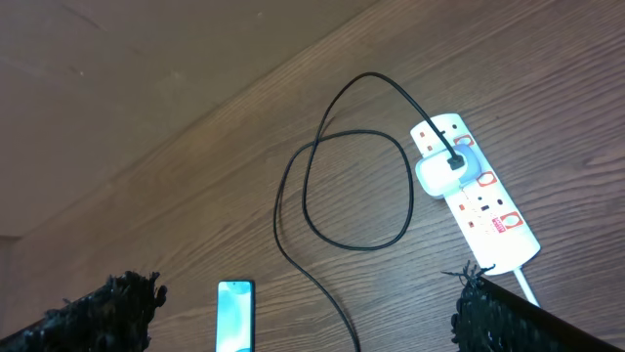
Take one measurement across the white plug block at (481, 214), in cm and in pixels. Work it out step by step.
Actual size ≈ 20.8 cm
Opposite edges: (423, 121), (515, 268)
Size in pixels = √((515 - 423)² + (268 - 121)²) = 173 px
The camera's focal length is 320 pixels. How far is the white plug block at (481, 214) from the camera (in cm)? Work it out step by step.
Distance = focal length · actual size / size in pixels = 320 · 20.8 / 173 = 38.5 cm
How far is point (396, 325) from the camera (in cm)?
41.1
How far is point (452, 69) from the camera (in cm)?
45.8
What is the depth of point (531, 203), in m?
0.372
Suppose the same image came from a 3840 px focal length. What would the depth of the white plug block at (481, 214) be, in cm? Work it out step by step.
Distance = focal length · actual size / size in pixels = 3840 · 20.8 / 173 = 461.7 cm
